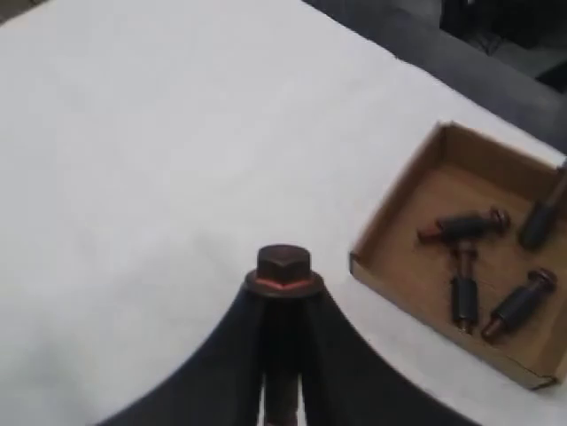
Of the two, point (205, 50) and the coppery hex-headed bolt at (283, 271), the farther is point (205, 50).
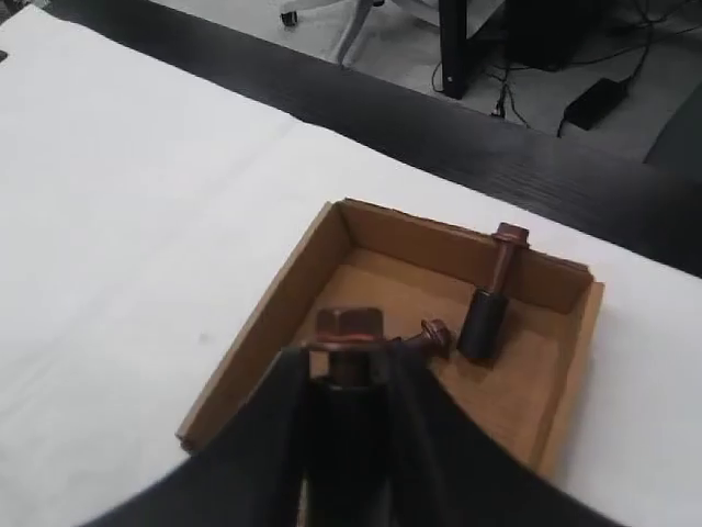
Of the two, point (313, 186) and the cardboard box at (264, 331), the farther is point (313, 186).
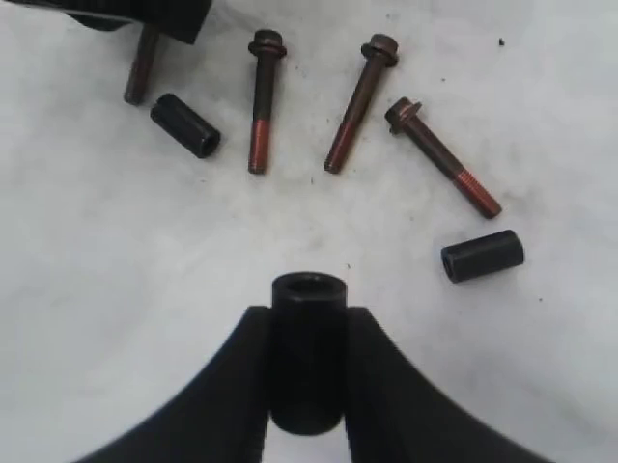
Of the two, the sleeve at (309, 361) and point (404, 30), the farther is point (404, 30).
